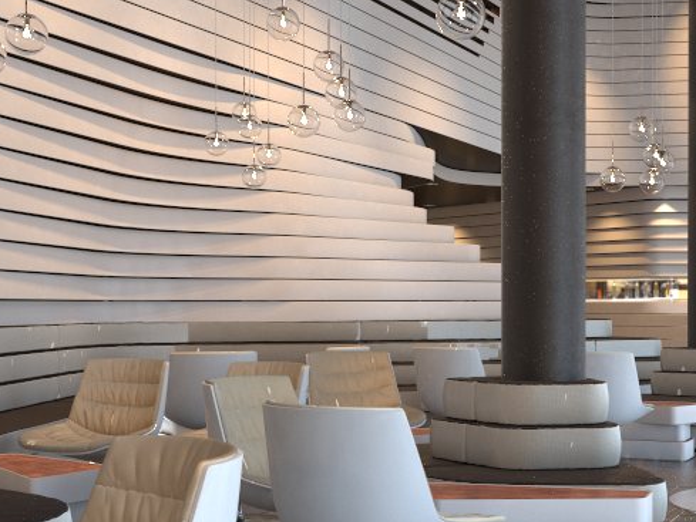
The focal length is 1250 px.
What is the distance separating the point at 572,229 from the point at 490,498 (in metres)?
1.53

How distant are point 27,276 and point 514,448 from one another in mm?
4256

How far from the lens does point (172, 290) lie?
33.2 feet

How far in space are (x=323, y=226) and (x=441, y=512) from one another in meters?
6.82

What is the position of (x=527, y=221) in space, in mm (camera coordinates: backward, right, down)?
(-5415, 778, -173)

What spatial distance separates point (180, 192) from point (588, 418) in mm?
5294

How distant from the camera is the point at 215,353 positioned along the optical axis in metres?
7.68

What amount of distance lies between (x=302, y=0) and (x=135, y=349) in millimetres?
3258

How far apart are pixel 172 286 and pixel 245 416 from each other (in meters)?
5.24

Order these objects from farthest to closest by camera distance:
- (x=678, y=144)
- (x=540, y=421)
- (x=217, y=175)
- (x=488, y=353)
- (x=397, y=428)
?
(x=678, y=144) → (x=488, y=353) → (x=217, y=175) → (x=540, y=421) → (x=397, y=428)

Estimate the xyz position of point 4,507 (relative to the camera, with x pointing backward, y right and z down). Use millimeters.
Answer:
(-3098, -833, 601)

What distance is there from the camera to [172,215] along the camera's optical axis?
987 centimetres

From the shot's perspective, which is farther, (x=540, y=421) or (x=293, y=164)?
(x=293, y=164)

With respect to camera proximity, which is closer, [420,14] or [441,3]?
[441,3]

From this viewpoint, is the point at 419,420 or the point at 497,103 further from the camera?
the point at 497,103

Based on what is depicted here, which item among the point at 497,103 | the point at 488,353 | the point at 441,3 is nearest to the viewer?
the point at 441,3

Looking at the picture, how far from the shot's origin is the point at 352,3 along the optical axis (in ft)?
38.2

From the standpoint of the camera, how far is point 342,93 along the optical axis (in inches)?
260

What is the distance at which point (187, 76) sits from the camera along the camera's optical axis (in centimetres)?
929

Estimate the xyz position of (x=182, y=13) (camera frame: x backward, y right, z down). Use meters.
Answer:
(-9.14, -1.16, -1.75)

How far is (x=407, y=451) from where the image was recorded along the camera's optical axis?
11.4 ft

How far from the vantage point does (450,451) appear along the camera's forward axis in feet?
17.9

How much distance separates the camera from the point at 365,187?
11.5m
